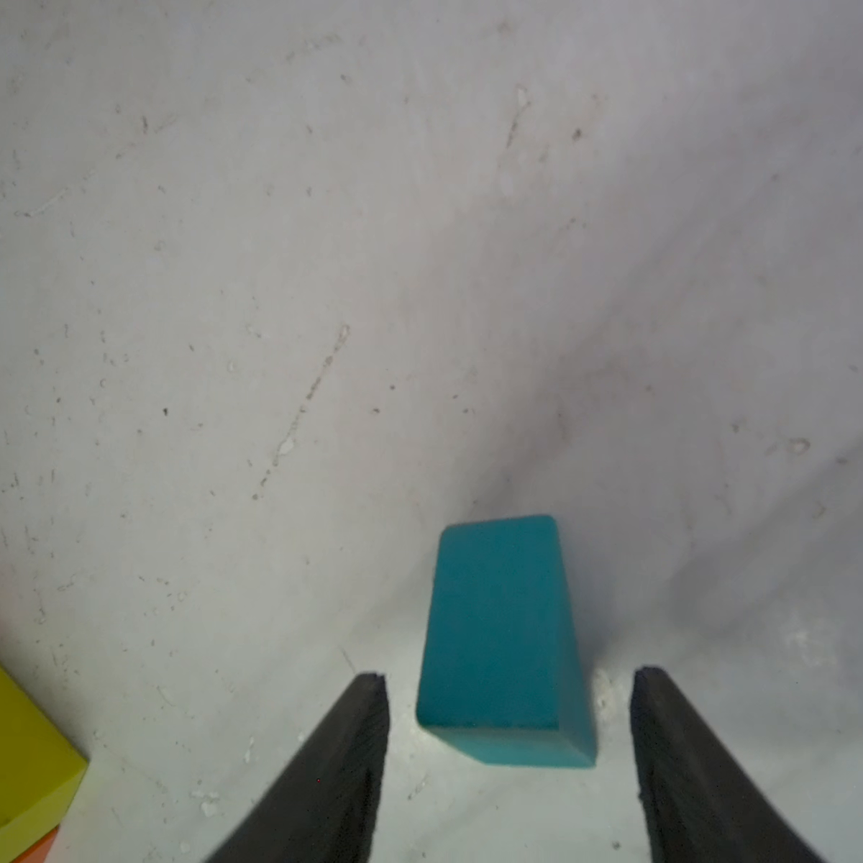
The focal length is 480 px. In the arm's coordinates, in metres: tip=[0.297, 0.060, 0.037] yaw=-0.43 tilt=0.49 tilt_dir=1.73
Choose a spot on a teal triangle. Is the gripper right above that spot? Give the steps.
Teal triangle: at (498, 635)
Where the gripper would land: (507, 697)
Offset right in the image ≈ -0.004 m
Offset up in the image ≈ 0.008 m
Image right, in the arm's axes = (cos(yaw), sin(yaw)) = (cos(-0.43), sin(-0.43)) = (0.909, -0.417)
Image up, in the arm's axes = (-sin(yaw), cos(yaw)) = (0.417, 0.909)
Move = offset right * image right + offset up * image up = -0.004 * (0.909, -0.417) + 0.008 * (0.417, 0.909) = (0.000, 0.009) m
Goal = tip + move = (0.297, 0.060) + (0.000, 0.009) = (0.297, 0.069) m
Length of the move = sqrt(0.000^2 + 0.009^2) = 0.009 m
Lined up (within 0.02 m)? 0.009 < 0.02, so yes
